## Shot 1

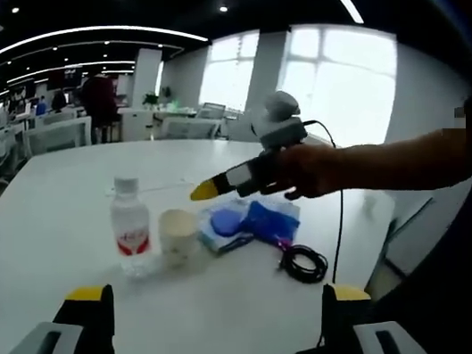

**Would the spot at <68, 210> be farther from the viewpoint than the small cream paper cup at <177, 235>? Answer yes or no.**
Yes.

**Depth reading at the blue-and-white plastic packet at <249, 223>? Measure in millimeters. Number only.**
420

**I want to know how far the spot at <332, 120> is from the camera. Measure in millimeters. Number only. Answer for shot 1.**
2120

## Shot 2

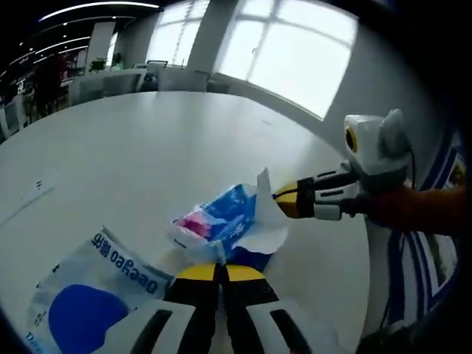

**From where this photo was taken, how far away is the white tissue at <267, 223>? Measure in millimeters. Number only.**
132

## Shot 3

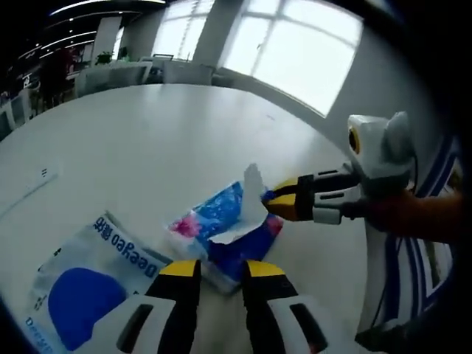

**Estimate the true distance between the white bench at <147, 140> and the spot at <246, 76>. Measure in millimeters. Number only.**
2005

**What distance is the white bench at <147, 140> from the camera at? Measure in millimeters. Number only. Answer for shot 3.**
267

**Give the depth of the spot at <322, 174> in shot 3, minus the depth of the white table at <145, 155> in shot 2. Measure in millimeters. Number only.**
-82

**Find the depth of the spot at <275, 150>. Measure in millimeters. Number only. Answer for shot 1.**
235

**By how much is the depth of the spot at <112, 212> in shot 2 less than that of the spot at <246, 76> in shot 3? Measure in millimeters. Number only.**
1539

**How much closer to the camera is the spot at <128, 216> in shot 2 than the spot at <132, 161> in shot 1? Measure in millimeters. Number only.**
495

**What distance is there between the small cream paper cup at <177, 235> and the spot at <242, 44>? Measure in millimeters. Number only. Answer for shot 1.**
3903

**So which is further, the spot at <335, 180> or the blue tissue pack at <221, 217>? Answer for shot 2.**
spot at <335, 180>

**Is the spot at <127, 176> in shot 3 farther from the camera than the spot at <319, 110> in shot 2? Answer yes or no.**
No.

